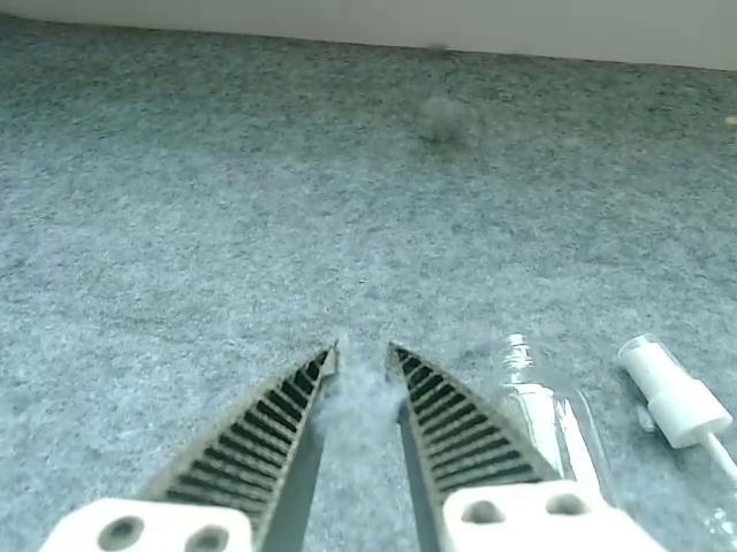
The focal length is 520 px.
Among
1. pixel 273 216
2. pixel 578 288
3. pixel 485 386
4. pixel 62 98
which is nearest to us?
pixel 485 386

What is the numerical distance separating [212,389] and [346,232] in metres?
0.107

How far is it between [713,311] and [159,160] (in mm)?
313

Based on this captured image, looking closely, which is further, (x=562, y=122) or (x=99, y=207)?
(x=562, y=122)

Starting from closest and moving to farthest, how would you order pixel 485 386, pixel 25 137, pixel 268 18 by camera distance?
1. pixel 485 386
2. pixel 25 137
3. pixel 268 18

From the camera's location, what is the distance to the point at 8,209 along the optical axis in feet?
0.966

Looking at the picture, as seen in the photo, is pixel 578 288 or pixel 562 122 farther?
pixel 562 122

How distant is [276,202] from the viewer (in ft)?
0.968

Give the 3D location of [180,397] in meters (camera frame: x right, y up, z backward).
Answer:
(-0.078, -0.051, -0.214)

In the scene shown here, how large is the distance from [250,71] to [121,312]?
0.752 ft

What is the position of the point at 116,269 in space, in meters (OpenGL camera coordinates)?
(-0.127, 0.002, -0.263)

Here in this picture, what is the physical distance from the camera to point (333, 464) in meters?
0.195

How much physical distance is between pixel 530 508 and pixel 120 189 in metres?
0.297

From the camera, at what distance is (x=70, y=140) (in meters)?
0.339

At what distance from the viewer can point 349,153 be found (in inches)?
12.82

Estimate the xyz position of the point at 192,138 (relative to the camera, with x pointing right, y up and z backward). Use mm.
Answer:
(-114, 88, -339)

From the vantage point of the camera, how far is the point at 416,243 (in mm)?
272

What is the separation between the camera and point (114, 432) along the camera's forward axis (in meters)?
0.205

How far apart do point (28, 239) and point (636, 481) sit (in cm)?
30.7

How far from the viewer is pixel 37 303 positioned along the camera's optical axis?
0.249 m

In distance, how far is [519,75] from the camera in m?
0.387

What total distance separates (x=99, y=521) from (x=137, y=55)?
427 mm

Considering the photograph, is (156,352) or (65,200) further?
(65,200)
